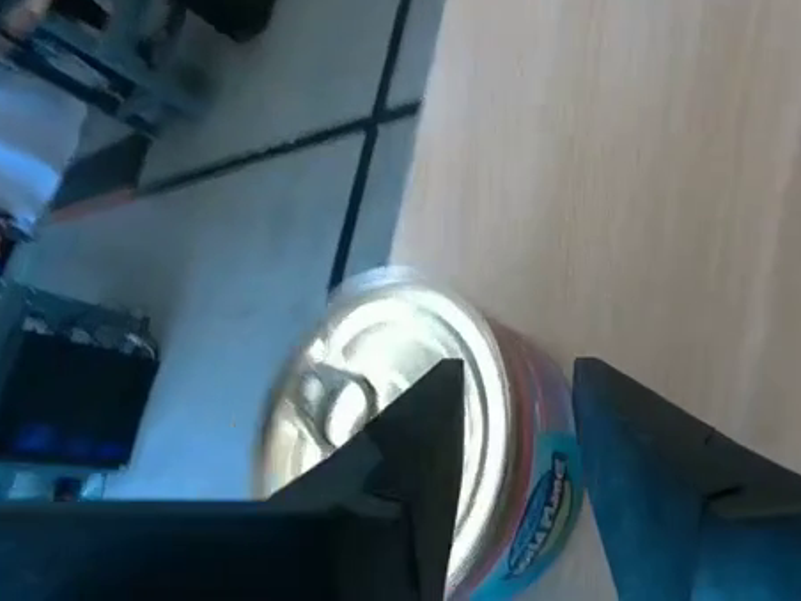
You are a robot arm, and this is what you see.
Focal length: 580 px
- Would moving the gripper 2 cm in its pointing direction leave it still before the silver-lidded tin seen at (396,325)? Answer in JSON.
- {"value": true}
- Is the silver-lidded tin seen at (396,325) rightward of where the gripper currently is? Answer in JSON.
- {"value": false}
